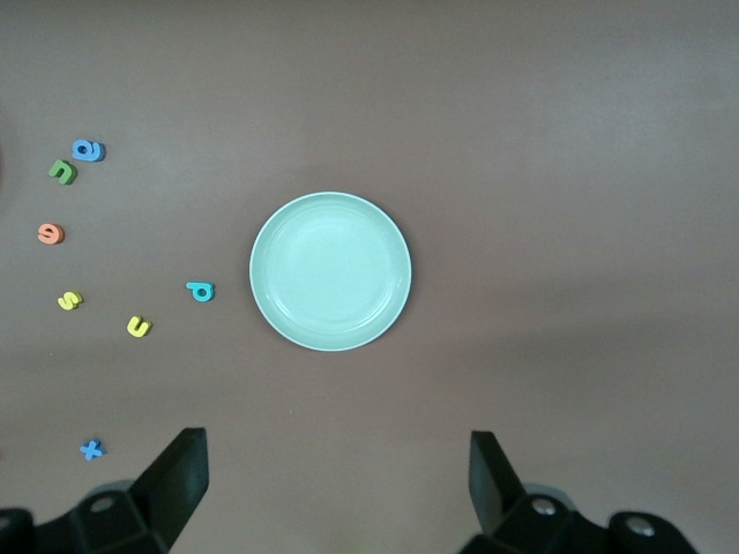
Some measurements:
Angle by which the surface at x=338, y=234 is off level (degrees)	1
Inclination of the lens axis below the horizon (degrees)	81
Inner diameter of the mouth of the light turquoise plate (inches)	7.4
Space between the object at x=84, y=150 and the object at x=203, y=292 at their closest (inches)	7.1
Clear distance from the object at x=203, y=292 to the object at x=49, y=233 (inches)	6.4
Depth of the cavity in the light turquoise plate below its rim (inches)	0.7
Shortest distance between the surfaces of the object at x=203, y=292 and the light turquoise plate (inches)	2.2
